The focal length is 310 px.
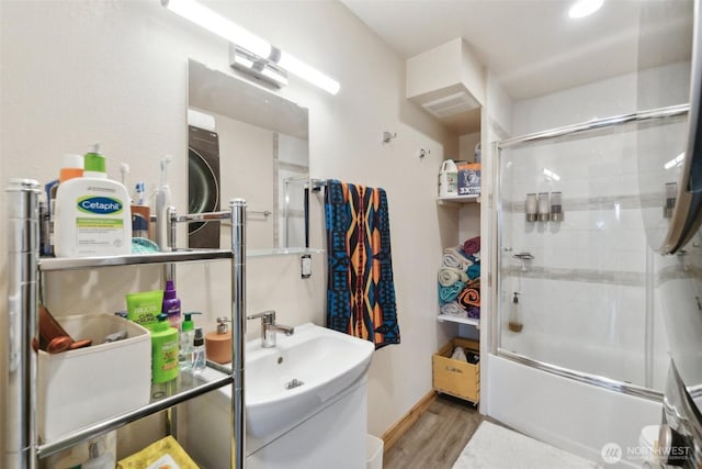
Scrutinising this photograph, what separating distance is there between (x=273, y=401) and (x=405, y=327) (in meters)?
1.30

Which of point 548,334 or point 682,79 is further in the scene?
point 548,334

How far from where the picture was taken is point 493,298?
214 cm

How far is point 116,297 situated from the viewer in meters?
0.80

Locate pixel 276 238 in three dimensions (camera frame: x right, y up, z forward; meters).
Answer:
(-0.29, -0.02, 1.21)

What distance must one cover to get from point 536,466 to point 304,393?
1.59m

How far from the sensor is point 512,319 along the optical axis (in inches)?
88.6

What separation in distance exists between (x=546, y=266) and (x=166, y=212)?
2475 millimetres

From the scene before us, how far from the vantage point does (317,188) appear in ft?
4.48

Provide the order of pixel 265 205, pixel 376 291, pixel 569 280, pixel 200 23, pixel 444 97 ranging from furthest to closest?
pixel 569 280
pixel 444 97
pixel 376 291
pixel 265 205
pixel 200 23

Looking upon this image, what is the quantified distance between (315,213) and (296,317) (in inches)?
17.9

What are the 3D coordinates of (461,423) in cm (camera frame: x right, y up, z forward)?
(71, -122, 200)

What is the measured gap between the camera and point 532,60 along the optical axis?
199cm

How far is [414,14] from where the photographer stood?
61.1 inches

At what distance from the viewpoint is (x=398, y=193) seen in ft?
6.14

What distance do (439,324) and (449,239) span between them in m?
0.68

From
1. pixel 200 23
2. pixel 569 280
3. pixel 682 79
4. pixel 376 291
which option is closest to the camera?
pixel 682 79

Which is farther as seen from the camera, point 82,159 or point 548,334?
point 548,334

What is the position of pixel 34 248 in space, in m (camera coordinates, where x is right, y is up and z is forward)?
(-0.45, -0.02, 0.44)

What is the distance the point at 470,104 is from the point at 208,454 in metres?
2.18

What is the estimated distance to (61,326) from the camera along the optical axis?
58 cm

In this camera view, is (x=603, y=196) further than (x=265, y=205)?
Yes

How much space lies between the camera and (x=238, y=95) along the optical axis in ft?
3.53
